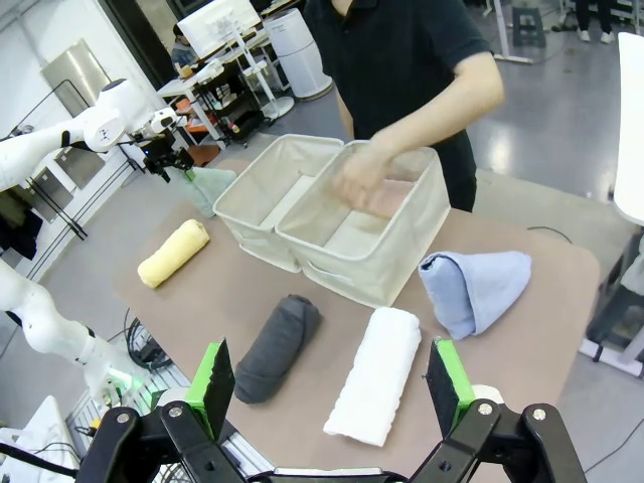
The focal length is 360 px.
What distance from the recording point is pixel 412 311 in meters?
0.620

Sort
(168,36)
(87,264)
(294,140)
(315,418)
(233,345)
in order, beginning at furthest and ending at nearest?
(168,36), (87,264), (294,140), (233,345), (315,418)

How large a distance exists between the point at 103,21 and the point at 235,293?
14.204ft

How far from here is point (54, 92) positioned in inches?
118.01

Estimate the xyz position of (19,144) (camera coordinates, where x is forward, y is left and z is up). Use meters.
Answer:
(0.576, 0.663, 0.230)

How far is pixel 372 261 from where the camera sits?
1.819 feet

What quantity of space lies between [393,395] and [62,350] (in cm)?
82.0

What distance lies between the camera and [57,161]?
3.253 m

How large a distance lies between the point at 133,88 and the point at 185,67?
290.9 centimetres

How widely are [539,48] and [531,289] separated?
3.248 metres

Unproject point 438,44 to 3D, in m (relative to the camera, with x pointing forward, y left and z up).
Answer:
(0.593, -0.218, 0.387)

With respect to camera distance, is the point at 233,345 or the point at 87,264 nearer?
the point at 233,345

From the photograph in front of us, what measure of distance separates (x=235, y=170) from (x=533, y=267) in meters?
0.923

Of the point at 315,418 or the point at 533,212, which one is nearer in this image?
the point at 315,418

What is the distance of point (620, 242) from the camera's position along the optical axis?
4.499 ft

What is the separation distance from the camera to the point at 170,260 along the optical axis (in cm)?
91.0

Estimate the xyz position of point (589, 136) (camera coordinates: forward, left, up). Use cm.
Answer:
(180.6, -169.1, 72.0)

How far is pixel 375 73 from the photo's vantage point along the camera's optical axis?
0.716 metres

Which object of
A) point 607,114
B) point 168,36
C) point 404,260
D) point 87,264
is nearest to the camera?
point 404,260

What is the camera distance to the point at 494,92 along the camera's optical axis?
55.0cm

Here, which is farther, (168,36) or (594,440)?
(168,36)

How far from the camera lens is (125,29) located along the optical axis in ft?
11.071

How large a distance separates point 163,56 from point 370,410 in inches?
189.42
